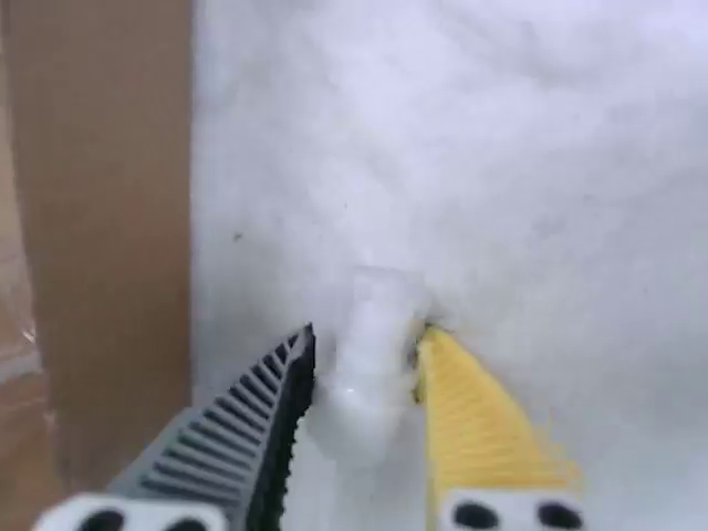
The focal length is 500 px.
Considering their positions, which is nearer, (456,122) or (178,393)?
(456,122)

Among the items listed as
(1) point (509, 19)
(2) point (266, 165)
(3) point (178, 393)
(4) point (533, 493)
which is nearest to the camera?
(4) point (533, 493)

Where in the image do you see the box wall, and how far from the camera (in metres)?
(101, 221), 0.115 metres

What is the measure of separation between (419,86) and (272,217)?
47mm

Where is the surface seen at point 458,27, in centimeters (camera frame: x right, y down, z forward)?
(2.2, -5.0, 10.5)

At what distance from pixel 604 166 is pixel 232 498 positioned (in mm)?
97

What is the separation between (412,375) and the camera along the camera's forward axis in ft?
0.39

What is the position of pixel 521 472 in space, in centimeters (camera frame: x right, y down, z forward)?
(2.8, 3.4, 8.4)

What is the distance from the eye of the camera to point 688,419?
11.8cm

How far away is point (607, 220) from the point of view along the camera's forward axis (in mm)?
109

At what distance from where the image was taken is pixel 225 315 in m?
0.14

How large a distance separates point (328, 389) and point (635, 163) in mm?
84

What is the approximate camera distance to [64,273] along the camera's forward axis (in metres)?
0.11

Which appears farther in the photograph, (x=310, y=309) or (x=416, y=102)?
(x=310, y=309)

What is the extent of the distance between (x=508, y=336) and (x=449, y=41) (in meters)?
0.07

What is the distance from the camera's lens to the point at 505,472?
0.08 m

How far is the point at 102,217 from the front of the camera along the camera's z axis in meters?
0.12

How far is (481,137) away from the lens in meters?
0.11
